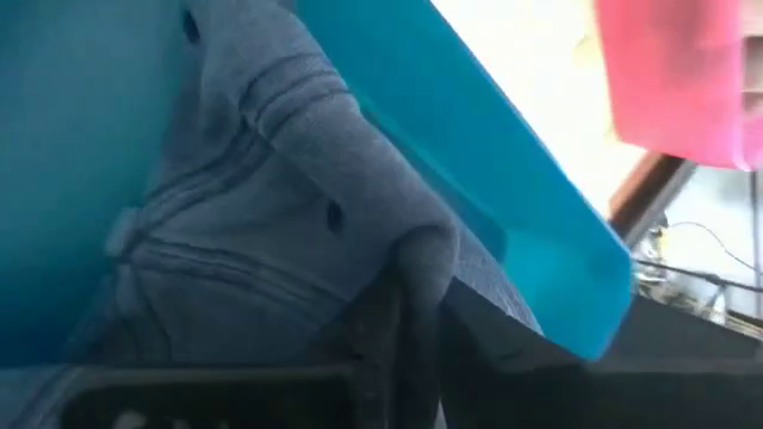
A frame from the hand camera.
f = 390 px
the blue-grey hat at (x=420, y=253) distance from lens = 4 inches
